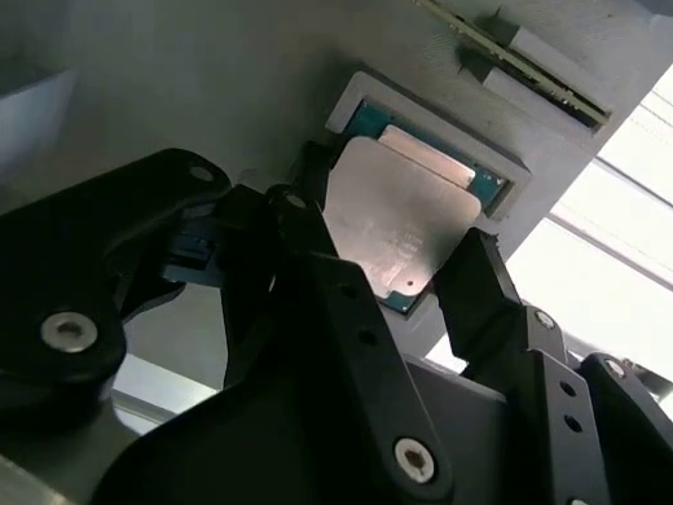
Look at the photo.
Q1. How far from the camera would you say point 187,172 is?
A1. 104 millimeters

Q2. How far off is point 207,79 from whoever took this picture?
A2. 142 millimeters

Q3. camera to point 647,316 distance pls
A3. 184 millimeters

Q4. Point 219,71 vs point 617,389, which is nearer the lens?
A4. point 617,389

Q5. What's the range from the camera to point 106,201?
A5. 87 millimeters

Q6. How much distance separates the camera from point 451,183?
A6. 139 millimeters

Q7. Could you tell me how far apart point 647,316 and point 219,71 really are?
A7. 170 millimeters

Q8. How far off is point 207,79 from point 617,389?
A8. 127 millimeters

